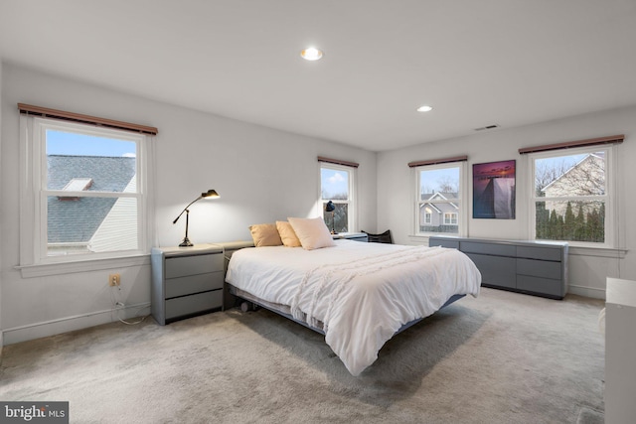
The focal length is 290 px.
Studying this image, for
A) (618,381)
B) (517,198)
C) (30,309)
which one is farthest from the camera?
(517,198)

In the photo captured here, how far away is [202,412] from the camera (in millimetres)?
1713

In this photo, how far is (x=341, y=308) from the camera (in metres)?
2.03

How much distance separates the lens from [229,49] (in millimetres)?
2336

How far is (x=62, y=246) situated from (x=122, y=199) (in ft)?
2.28

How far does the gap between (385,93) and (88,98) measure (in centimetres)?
309

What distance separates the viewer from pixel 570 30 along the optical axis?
208 centimetres

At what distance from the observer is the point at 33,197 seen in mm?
2676

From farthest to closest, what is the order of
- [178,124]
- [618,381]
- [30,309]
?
[178,124], [30,309], [618,381]

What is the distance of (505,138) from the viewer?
4.64 meters

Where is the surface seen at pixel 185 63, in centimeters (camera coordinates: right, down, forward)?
(-116, -130, 255)

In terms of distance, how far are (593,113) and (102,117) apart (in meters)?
5.99

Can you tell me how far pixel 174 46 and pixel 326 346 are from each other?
2754 millimetres

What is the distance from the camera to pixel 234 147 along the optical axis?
406 cm

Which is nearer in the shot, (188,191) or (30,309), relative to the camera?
(30,309)

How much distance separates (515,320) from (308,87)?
3308 millimetres

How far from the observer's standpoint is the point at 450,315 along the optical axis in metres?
3.26

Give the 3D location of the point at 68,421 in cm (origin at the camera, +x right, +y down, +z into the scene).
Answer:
(-140, 118, 164)

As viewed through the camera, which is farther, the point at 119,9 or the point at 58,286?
the point at 58,286

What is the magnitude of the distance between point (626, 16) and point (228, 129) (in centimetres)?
389

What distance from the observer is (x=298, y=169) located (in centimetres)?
485

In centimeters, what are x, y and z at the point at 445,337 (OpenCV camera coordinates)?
(119, 117, 272)

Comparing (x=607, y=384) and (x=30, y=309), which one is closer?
(x=607, y=384)
